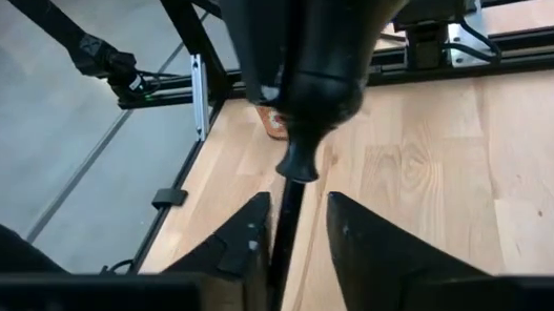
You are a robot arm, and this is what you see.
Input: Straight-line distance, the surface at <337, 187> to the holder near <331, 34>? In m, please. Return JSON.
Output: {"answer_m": 0.387}
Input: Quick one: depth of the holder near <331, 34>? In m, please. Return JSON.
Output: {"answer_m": 0.071}
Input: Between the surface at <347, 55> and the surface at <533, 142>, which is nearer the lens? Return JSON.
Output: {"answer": "surface at <347, 55>"}
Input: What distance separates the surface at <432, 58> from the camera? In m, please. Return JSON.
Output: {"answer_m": 0.498}
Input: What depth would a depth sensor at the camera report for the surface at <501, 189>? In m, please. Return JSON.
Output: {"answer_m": 0.376}
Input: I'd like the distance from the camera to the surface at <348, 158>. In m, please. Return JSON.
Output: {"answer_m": 0.475}
